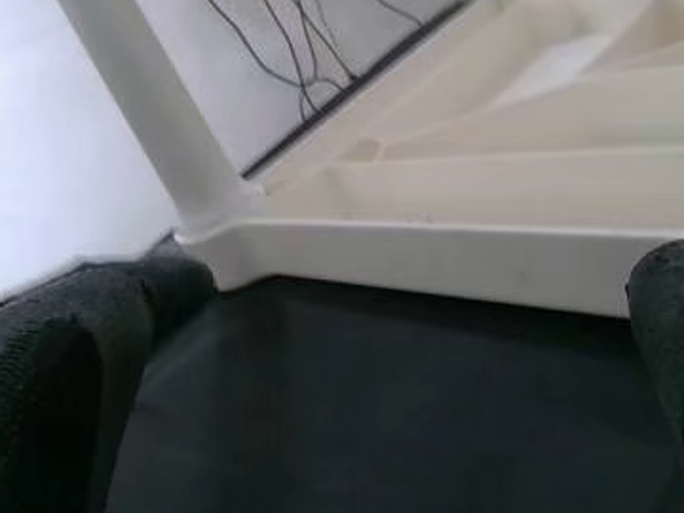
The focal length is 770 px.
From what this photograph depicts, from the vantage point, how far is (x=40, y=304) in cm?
7.9

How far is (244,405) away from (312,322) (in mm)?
54

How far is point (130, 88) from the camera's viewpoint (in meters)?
0.41

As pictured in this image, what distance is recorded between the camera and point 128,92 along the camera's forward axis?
407mm

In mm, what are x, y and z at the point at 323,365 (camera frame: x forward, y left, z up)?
(332, 8, -46)

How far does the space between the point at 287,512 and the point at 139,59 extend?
25.2 cm

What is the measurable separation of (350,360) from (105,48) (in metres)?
0.21

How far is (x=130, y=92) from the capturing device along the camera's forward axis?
0.41 m

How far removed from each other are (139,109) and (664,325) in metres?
0.36

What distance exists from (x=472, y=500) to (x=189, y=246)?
0.818 feet

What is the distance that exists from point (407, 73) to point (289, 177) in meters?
0.10

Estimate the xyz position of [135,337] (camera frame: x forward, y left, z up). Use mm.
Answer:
(92, 24, -9)

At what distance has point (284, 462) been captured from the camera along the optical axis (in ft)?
0.95

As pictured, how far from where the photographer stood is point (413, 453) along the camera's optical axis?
0.853 feet

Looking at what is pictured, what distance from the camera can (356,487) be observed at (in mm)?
260

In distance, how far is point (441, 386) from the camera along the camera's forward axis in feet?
0.92

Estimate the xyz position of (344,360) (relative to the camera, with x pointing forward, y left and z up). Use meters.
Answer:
(0.328, -0.001, -0.043)

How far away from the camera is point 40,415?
7.0 centimetres
